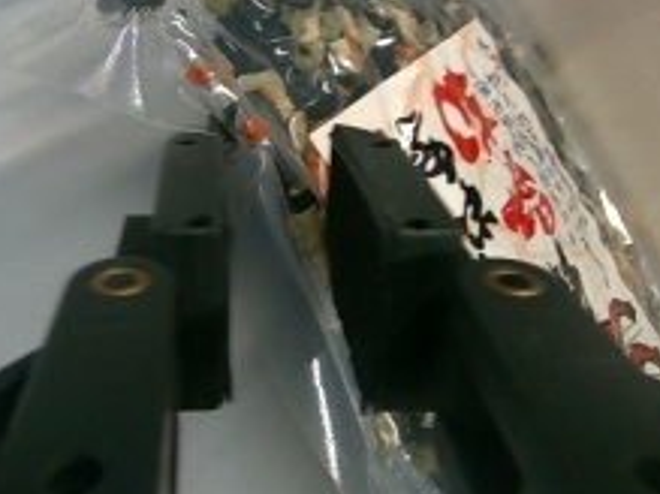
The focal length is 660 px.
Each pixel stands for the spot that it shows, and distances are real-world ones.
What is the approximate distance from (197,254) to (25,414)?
3.1cm

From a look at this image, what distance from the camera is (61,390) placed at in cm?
5.9

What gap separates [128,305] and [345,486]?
0.242ft

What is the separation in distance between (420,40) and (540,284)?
3.94 inches

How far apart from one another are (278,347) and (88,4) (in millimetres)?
74

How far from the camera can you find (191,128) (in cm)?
12.3

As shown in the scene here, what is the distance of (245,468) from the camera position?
0.13m

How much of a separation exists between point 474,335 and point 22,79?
3.55 inches

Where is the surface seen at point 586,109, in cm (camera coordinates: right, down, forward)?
(7.6, -4.2, 20.8)

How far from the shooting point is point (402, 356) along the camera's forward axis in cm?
9.0

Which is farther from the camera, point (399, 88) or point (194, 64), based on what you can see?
point (399, 88)

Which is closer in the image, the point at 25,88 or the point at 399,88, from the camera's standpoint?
the point at 25,88

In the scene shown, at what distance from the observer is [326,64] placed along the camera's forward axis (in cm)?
14.2

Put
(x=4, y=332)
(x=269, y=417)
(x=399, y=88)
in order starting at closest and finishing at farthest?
(x=4, y=332)
(x=269, y=417)
(x=399, y=88)

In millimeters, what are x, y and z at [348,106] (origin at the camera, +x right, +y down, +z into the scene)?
(3, -30, 139)

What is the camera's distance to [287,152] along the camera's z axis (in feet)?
0.40

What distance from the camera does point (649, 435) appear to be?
0.203 ft

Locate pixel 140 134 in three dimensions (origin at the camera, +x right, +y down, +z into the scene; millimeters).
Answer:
(-36, -22, 121)

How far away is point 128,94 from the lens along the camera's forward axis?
0.12 meters

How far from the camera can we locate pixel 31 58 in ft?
0.36

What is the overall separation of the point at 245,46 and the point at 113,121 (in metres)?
0.03

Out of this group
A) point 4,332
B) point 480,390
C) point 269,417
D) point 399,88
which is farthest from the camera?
point 399,88

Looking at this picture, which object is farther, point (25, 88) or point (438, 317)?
point (25, 88)
